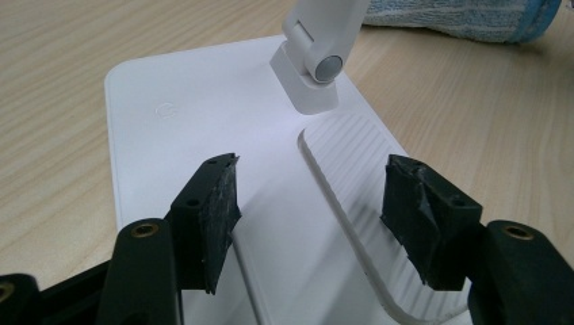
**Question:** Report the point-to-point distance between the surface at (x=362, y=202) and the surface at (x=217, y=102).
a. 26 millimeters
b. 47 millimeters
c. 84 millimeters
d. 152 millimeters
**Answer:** c

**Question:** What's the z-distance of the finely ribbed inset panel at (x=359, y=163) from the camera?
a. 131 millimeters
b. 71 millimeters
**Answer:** a

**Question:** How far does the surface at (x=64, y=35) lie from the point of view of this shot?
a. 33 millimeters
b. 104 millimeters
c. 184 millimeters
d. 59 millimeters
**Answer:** c

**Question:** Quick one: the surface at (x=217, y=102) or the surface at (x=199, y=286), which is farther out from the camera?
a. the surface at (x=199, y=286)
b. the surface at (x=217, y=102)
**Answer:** b

